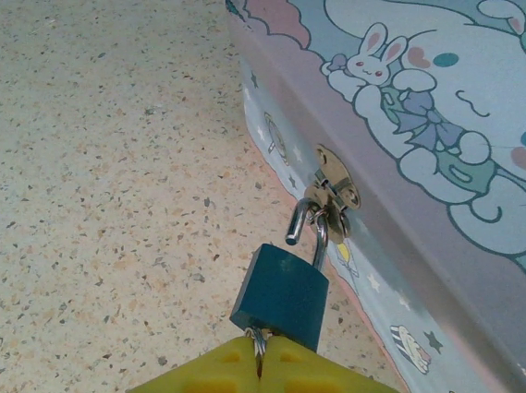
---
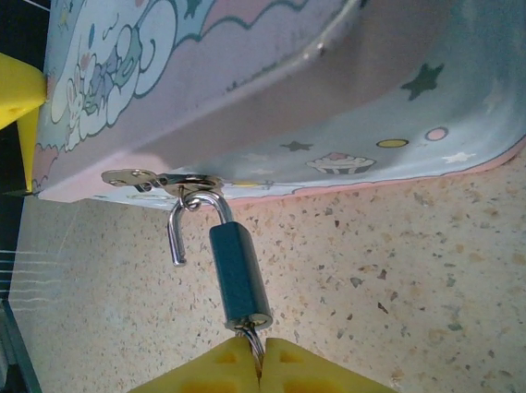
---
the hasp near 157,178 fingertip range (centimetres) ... 6
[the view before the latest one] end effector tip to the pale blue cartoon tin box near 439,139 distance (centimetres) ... 7
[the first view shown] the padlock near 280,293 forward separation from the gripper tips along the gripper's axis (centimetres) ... 1
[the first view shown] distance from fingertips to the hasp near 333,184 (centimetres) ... 5
